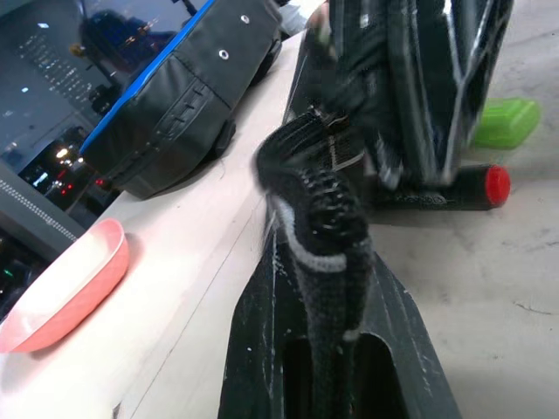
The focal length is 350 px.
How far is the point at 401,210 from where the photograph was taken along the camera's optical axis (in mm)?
185

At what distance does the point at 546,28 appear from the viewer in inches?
8.75

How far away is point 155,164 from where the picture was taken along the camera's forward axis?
1.360 feet

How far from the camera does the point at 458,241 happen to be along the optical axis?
0.151m

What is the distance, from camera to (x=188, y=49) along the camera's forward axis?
0.399m

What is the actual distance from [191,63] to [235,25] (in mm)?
113

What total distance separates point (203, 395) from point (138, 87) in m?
0.311

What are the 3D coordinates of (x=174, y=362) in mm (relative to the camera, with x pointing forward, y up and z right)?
(211, -93, -65)

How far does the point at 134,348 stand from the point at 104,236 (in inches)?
7.83

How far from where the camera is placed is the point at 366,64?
6.3cm

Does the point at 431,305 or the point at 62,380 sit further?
the point at 62,380

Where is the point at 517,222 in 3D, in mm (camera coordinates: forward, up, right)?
(141, -5, 97)

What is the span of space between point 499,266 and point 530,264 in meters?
0.010

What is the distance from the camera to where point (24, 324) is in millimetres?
342

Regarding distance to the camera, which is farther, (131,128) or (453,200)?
(131,128)

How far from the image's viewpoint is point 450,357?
4.72 inches

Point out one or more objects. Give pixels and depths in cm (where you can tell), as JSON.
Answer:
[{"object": "red marker", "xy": [495, 183], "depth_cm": 14.7}, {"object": "pouch", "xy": [327, 219]}]

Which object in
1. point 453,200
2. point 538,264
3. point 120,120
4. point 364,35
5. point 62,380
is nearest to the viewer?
point 364,35
